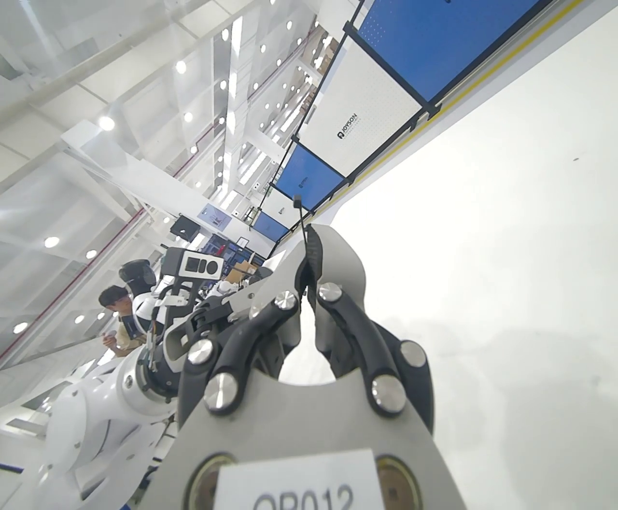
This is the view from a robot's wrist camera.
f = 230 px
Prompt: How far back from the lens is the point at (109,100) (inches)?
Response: I'd say 180.0 inches.

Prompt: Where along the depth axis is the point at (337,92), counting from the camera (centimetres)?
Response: 234.6 centimetres from the camera.

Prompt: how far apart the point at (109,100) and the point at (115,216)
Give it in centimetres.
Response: 284.0 centimetres or so.

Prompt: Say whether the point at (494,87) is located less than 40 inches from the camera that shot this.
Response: no

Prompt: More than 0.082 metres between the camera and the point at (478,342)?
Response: yes

